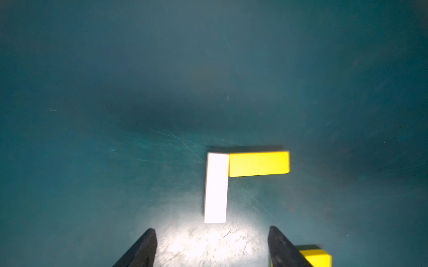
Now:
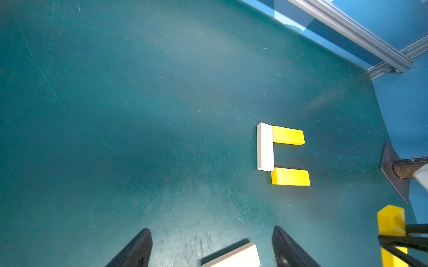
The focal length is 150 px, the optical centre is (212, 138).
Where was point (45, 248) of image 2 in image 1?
out of view
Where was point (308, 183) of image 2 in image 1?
hidden
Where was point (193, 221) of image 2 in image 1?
out of view
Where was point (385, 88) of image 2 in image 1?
out of view
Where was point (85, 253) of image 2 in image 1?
out of view
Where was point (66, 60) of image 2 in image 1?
out of view
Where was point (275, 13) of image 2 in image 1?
out of view
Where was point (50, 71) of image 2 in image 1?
out of view
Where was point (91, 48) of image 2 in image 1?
out of view
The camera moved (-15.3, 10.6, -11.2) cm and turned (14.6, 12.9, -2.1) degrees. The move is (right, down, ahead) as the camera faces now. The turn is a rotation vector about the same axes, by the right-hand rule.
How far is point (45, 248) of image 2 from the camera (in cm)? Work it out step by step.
In image 1: out of view, so can't triangulate
Depth ≈ 15.6 cm
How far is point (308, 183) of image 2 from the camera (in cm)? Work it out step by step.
In image 1: hidden, so can't triangulate
Depth ≈ 29.9 cm
